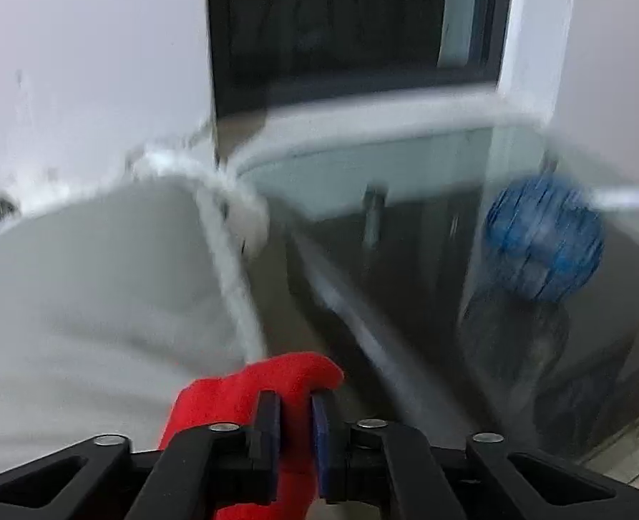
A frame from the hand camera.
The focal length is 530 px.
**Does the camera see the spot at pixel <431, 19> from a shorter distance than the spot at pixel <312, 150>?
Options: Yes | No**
No

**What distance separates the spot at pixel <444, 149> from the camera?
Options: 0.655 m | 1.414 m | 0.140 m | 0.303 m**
0.655 m

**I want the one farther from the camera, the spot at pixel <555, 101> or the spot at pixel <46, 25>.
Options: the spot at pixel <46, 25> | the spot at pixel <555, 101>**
the spot at pixel <555, 101>

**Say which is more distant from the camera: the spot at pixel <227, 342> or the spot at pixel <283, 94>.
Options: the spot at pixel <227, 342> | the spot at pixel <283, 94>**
the spot at pixel <283, 94>

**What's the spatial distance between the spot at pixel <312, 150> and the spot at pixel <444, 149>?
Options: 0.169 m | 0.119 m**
0.169 m

